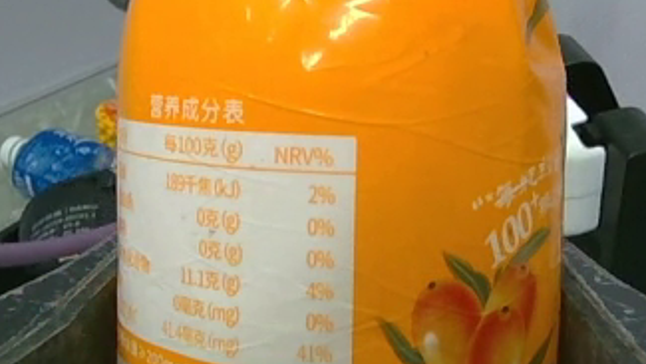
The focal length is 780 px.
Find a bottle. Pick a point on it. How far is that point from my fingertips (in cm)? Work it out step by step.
Where the fingertips would meet: pixel (352, 229), depth ≈ 14.9 cm
Bottle: pixel (338, 162), depth ≈ 8.2 cm
Forward = object depth - fingertip depth = 8.2 - 14.9 = -6.7 cm
Right of the fingertips ≈ 0.1 cm
Down from the fingertips ≈ -1.5 cm
Straight-line distance = sqrt(forward^2 + right^2 + down^2) = sqrt((-6.7)^2 + 0.1^2 + (-1.5)^2) = 6.9 cm
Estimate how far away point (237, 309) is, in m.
0.08
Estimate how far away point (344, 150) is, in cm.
8.1
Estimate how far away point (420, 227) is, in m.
0.08
